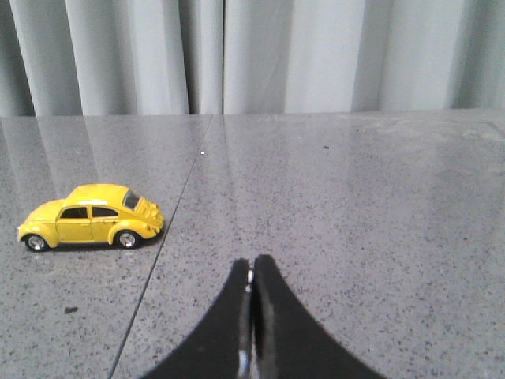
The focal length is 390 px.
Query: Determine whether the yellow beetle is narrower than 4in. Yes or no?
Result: yes
